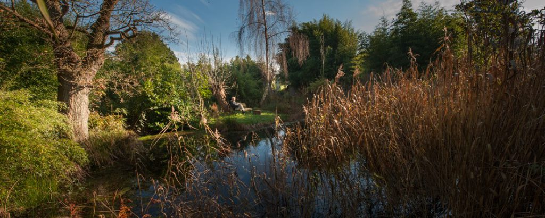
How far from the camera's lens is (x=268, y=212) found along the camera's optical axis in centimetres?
271

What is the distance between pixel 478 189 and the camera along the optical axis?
176 centimetres

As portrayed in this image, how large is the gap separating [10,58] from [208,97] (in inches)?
265

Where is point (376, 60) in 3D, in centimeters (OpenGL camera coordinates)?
(635, 297, -1470)

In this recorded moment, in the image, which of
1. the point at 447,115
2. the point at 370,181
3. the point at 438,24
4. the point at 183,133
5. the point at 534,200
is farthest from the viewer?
the point at 438,24

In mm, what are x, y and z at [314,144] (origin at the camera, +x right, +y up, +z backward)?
(500, -424, -2885)

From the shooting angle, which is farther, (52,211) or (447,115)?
(52,211)

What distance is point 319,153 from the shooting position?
2852 mm

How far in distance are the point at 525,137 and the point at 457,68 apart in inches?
28.3

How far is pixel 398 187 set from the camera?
2283 mm

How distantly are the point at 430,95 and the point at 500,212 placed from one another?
1.03 metres

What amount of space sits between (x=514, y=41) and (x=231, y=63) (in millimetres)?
19912

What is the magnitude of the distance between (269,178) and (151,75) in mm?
7098

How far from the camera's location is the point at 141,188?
393 centimetres

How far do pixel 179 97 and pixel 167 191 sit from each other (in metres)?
6.89

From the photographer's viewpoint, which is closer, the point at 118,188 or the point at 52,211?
the point at 52,211

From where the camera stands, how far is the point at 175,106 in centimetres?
850

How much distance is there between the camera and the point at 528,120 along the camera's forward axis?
5.11ft

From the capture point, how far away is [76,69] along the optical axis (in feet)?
17.6

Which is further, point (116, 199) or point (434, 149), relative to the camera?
point (116, 199)

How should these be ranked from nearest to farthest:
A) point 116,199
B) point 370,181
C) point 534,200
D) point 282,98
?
point 534,200 → point 370,181 → point 116,199 → point 282,98

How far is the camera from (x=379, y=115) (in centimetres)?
275

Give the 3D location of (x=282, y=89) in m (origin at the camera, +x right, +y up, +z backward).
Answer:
(0.94, 1.81, -21.86)
